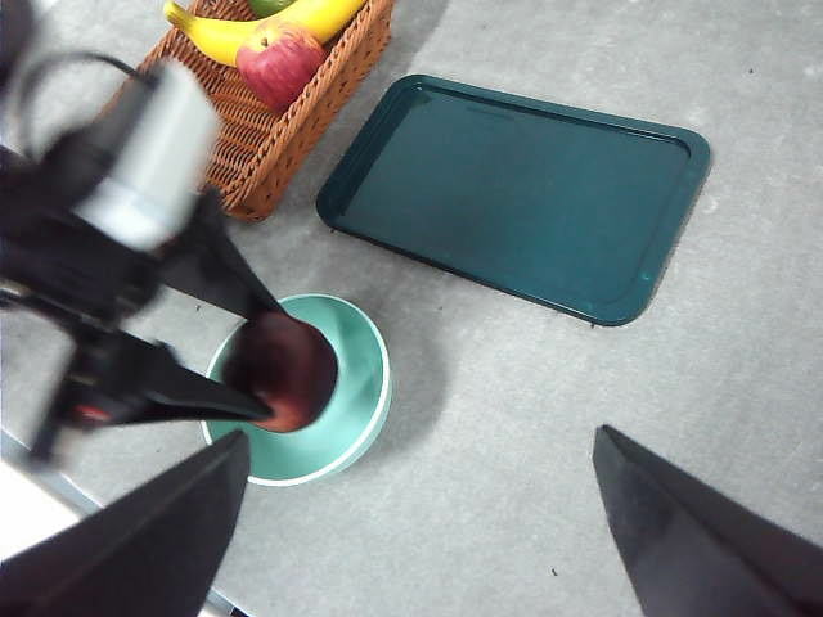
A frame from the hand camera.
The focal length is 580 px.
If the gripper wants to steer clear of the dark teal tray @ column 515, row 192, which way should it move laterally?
Left.
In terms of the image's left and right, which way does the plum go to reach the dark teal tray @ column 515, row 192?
Right.
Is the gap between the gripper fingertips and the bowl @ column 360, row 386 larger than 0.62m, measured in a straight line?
No.
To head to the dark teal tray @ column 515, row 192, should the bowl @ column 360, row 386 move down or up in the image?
Up.
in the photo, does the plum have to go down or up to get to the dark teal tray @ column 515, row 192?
Up.
